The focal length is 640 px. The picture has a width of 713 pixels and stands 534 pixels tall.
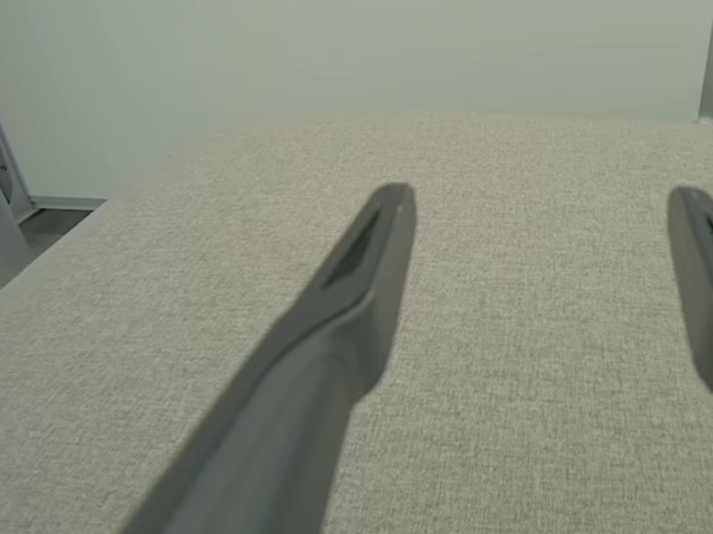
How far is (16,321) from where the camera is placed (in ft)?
1.22

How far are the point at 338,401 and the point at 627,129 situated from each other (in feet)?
1.37

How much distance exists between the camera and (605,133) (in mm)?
429

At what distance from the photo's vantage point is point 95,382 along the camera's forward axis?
31.5cm

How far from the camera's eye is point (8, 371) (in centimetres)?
33.5

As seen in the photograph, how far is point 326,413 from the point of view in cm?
7.8

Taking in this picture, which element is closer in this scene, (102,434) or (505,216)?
(102,434)

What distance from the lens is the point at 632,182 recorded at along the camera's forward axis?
362 mm

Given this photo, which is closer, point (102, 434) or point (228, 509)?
point (228, 509)

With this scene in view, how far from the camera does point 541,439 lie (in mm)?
241

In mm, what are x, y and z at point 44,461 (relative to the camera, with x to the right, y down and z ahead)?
(-114, 72, 284)

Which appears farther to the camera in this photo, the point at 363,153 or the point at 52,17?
the point at 52,17

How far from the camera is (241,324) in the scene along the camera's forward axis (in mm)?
323

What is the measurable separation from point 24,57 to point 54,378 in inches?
30.37

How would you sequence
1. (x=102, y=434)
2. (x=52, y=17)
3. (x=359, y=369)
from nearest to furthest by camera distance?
(x=359, y=369) < (x=102, y=434) < (x=52, y=17)

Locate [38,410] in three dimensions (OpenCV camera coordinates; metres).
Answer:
(-0.127, 0.057, 0.308)

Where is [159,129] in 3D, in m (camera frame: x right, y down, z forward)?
(-0.268, -0.195, 0.960)

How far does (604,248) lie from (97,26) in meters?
0.79

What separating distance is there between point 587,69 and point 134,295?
1.955ft

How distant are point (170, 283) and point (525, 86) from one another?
0.56 meters

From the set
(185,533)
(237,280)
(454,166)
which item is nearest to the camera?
(185,533)

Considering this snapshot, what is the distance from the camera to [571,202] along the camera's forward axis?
35.5 centimetres

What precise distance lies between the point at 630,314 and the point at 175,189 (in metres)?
0.31
